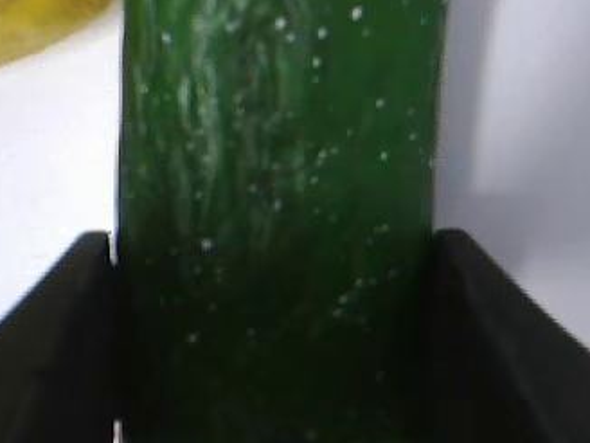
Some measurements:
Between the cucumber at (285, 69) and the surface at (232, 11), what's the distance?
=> 0.9 centimeters.
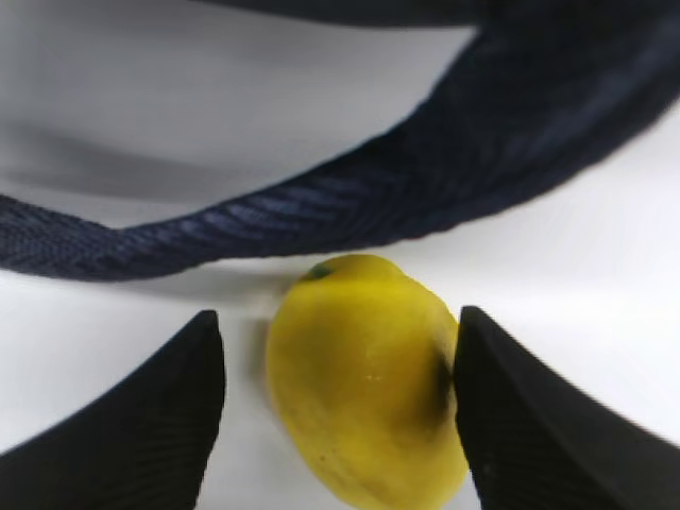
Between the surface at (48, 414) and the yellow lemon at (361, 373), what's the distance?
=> 7.9 centimeters.
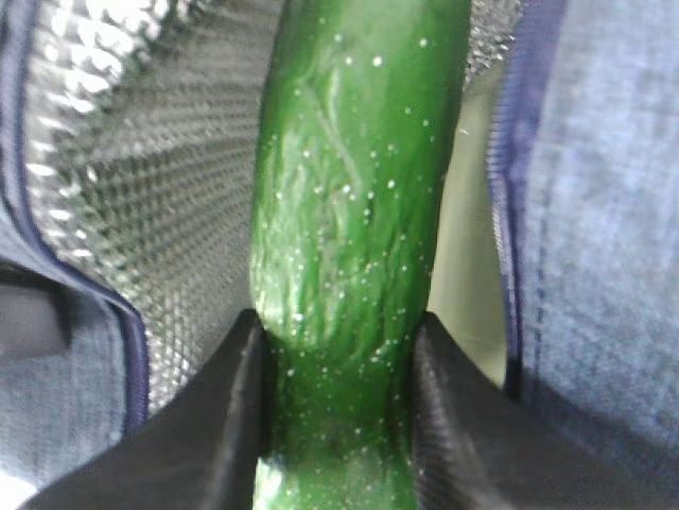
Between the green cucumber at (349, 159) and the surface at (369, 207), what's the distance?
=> 0.9 centimeters.
